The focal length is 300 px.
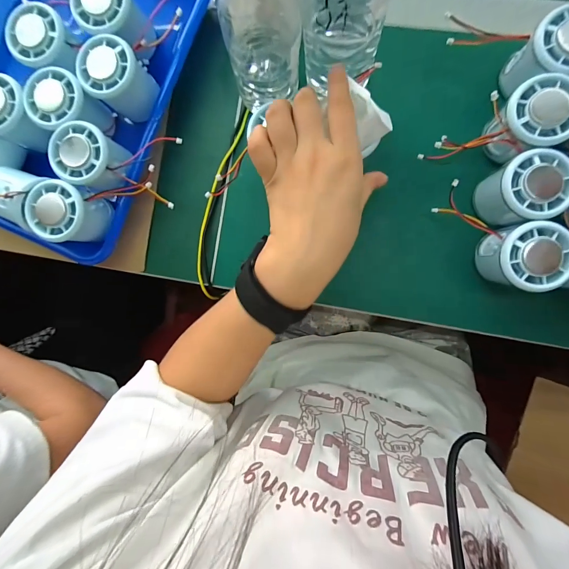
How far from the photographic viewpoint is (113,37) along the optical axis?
26.8cm

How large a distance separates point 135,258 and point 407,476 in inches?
13.15

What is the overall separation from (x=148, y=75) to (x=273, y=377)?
0.39 metres

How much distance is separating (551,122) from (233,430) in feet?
1.25

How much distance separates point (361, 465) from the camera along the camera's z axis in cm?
25.8

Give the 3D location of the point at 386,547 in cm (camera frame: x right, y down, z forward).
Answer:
(6.3, 16.2, 19.2)

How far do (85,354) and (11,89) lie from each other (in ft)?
1.43

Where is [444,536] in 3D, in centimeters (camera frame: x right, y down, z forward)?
(10.3, 16.1, 19.8)

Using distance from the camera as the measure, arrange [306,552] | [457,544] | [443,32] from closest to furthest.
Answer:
[457,544] → [306,552] → [443,32]

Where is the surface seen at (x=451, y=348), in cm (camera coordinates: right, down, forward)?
(24.4, 9.2, 44.1)

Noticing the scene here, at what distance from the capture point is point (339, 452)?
0.27 meters

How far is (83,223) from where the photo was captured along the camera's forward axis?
11.44 inches

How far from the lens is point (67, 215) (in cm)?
28.1

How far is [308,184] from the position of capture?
207 millimetres

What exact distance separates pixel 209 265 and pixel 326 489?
0.753 feet

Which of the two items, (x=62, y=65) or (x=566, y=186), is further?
(x=62, y=65)

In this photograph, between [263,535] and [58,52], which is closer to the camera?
[263,535]

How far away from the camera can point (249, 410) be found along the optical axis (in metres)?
0.33

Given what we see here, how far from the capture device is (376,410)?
12.89 inches

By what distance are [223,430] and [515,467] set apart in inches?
15.81

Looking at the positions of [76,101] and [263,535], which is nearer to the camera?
[263,535]

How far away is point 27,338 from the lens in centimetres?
52.8

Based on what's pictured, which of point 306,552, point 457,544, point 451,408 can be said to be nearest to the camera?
point 457,544
